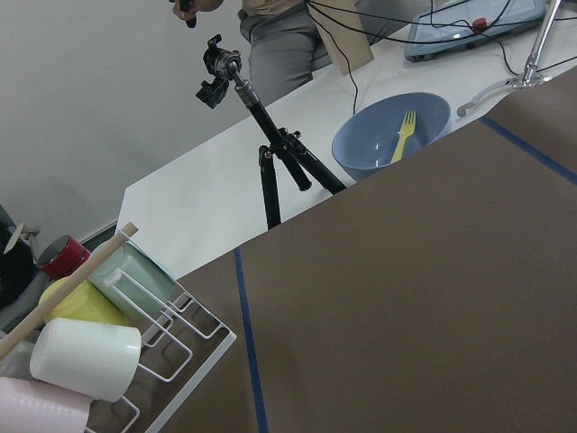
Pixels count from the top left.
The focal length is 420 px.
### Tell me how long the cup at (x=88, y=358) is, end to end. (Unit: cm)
9.8 cm.

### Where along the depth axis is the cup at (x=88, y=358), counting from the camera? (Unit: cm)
39.9 cm.

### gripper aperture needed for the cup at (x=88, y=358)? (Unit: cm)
6.6 cm.

